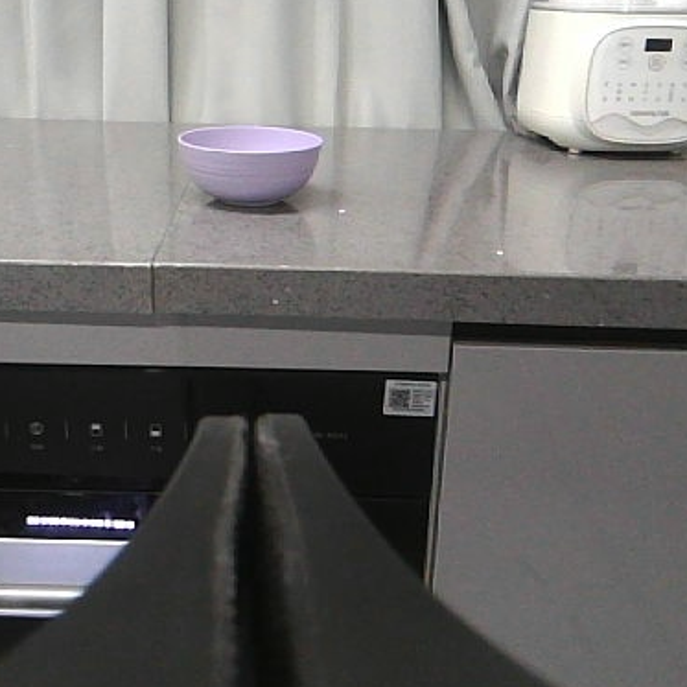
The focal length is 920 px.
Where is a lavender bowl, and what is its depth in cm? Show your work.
Location: (247, 164)
Edge pixels: (186, 165), (314, 165)
Size in the image = 314 - 186 = 128 px
Real size ≈ 11.4 cm
Distance = focal length × real size / size in the image = 920 × 11.4 / 128 = 81.9 cm
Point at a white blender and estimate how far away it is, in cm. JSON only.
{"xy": [625, 17], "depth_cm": 104.7}
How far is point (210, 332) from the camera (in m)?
0.707
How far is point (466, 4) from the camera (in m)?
1.253
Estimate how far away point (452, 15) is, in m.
1.248
